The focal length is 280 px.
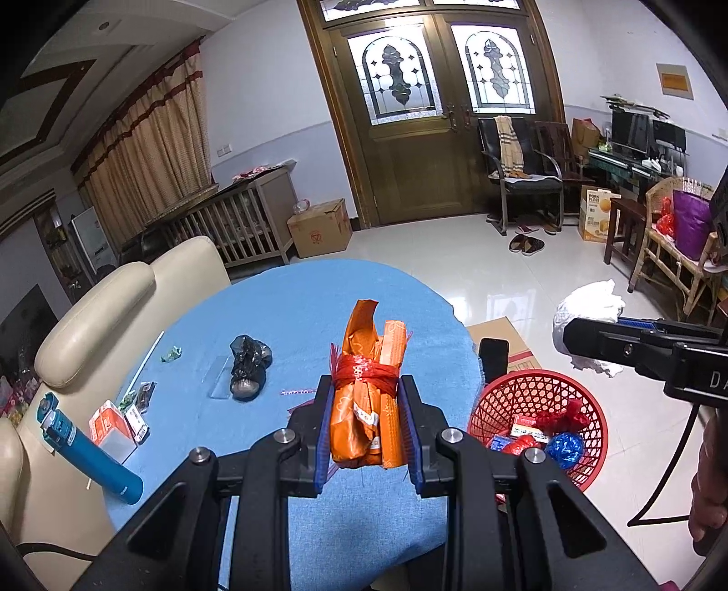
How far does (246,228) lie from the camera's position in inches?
83.55

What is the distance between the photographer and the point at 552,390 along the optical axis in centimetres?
39.4

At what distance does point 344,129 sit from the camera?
2.13 meters

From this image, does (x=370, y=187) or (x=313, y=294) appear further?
(x=370, y=187)

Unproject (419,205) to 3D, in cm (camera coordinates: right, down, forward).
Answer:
(55.9, -105.4, 255.5)

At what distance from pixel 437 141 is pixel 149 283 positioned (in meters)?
2.46

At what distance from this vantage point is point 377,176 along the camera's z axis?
2424 millimetres

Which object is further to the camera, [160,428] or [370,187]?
[370,187]

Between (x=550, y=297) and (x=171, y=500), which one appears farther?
(x=550, y=297)

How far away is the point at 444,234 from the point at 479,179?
2.414 feet

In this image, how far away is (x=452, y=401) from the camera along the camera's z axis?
356mm

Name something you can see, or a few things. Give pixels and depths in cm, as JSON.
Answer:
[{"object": "red basket", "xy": [541, 390], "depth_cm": 40.8}, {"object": "blue tabletop", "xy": [282, 319], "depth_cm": 62.7}]

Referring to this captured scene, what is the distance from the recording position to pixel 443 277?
1.75 metres

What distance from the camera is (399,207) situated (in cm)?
259.6

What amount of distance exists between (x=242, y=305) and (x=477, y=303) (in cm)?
122.2

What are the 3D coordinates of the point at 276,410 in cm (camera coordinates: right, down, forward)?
(-13.9, 15.7, 41.6)

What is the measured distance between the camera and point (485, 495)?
0.05 meters

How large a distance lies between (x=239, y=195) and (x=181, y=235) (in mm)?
827
